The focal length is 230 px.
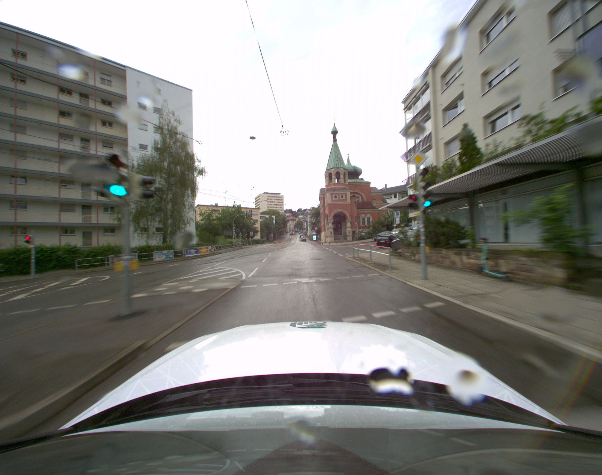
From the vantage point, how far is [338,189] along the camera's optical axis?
45.0m

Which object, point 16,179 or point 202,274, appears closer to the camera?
point 202,274

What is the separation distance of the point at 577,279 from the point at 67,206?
1607 inches

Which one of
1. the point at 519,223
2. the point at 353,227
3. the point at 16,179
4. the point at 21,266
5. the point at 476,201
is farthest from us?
the point at 353,227

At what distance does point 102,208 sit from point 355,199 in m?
41.3

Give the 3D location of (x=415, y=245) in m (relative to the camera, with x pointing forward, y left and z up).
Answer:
(12.30, -6.00, -0.51)

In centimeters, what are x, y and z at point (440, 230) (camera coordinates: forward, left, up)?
(949, -571, 23)

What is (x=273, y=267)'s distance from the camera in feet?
38.0

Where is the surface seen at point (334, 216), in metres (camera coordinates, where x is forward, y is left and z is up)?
(49.36, -6.30, 4.27)

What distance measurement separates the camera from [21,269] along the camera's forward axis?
16903mm

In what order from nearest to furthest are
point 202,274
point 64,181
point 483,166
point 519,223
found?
point 519,223, point 483,166, point 202,274, point 64,181

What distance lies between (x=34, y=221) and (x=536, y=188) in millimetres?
40727

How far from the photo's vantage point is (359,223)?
49.2 m

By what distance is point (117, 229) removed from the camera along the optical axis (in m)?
29.3

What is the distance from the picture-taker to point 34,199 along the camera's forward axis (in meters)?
24.9

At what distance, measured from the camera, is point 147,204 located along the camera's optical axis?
23.4 m

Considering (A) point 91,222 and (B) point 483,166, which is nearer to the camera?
(B) point 483,166

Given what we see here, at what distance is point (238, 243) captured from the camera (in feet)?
162

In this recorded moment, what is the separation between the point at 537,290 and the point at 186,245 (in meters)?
29.3

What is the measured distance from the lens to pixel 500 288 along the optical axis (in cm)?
557

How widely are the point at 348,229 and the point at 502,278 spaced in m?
38.8

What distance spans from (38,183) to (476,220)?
4138cm

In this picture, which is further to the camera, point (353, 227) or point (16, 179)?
point (353, 227)
